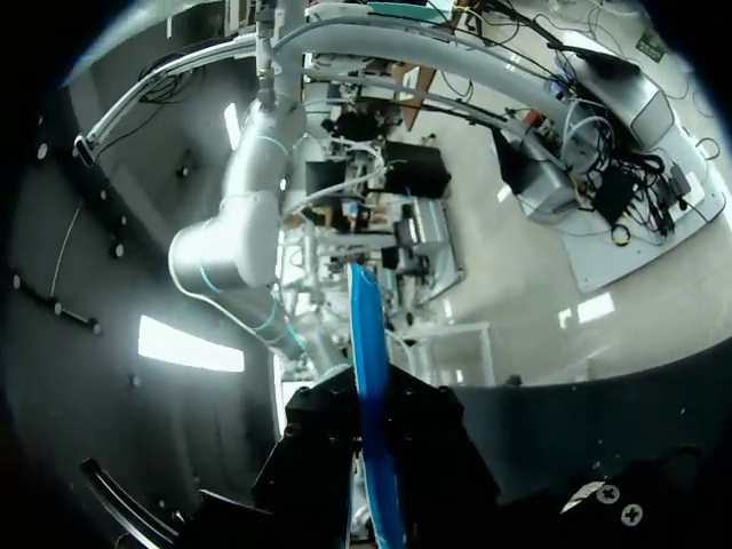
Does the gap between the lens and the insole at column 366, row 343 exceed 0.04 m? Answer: yes
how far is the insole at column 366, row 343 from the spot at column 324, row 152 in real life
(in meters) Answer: ~5.17 m
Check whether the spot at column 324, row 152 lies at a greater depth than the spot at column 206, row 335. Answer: yes
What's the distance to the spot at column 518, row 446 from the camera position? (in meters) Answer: ~0.28 m
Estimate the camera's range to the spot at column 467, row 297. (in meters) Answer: ~1.70 m
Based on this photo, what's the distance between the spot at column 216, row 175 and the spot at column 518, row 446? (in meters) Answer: ~4.17 m
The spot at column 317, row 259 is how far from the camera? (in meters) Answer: ~1.89 m
